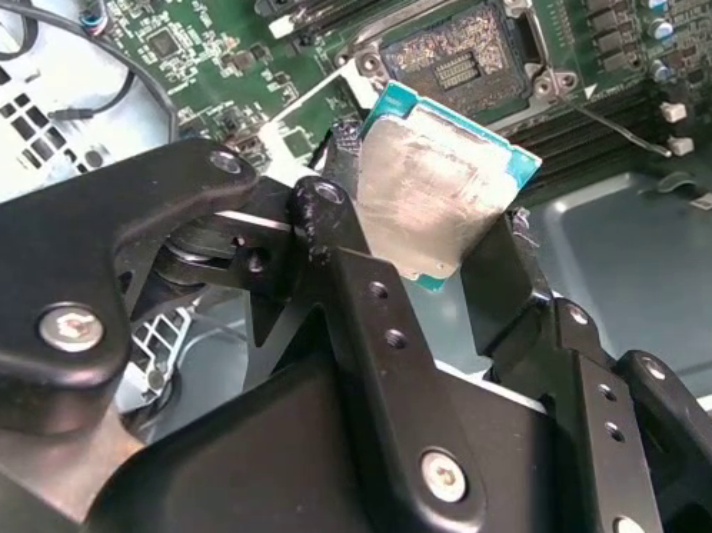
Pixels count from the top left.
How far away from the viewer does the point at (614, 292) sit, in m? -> 0.251
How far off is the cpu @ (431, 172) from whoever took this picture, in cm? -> 14.1
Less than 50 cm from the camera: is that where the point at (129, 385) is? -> yes
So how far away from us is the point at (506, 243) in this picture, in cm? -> 14.1
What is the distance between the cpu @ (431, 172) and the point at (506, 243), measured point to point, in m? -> 0.026
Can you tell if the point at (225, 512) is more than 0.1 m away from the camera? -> no
